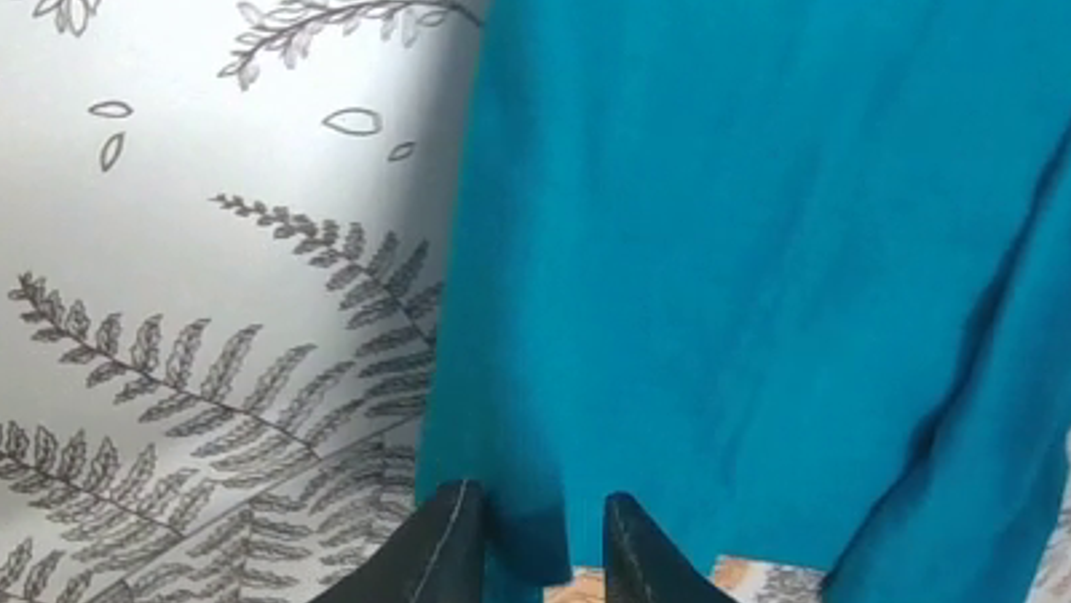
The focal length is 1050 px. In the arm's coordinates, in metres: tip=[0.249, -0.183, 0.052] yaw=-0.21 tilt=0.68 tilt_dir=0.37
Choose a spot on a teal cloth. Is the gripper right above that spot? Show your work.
Teal cloth: at (900, 52)
Where the gripper would land: (500, 478)
Offset right in the picture ≈ 0.106 m
Offset up in the picture ≈ 0.044 m
Picture right, in the arm's axes = (cos(yaw), sin(yaw)) = (cos(-0.21), sin(-0.21)) = (0.978, -0.208)
Picture up, in the arm's axes = (-sin(yaw), cos(yaw)) = (0.208, 0.978)
Move = offset right × picture right + offset up × picture up = 0.106 × (0.978, -0.208) + 0.044 × (0.208, 0.978) = (0.113, 0.021) m
Target = tip + move = (0.249, -0.183) + (0.113, 0.021) = (0.362, -0.162) m
Length of the move = √(0.113² + 0.021²) = 0.115 m
Lined up (within 0.02 m)? 0.115 ≥ 0.02, so no
